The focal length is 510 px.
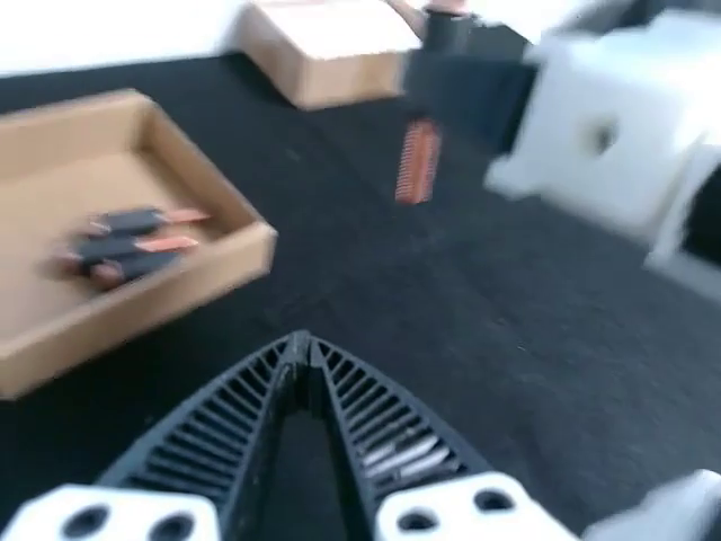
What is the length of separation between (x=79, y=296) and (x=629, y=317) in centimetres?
37.6

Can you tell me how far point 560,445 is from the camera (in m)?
0.30

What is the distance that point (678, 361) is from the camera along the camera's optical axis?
367mm

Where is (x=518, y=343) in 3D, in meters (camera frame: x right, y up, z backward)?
(0.113, -0.055, -0.345)

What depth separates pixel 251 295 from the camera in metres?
0.32

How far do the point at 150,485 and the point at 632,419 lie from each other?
325 millimetres

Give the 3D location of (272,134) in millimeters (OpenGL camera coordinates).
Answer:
(-67, 109, -439)

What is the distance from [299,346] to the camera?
124 mm

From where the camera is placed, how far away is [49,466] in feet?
0.76

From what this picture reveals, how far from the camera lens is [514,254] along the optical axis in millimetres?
408

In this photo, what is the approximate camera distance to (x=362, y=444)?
0.09m

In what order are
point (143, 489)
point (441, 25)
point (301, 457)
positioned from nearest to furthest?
point (143, 489), point (441, 25), point (301, 457)

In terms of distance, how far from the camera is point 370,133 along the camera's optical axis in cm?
47.9

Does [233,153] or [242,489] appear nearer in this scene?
[242,489]

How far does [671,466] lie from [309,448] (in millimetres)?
218

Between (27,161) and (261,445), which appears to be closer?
(261,445)

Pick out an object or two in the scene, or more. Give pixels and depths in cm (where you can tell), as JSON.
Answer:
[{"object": "box", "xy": [170, 292], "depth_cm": 29.0}, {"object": "held bolt", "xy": [419, 159]}]

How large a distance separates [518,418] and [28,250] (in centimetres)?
30.4
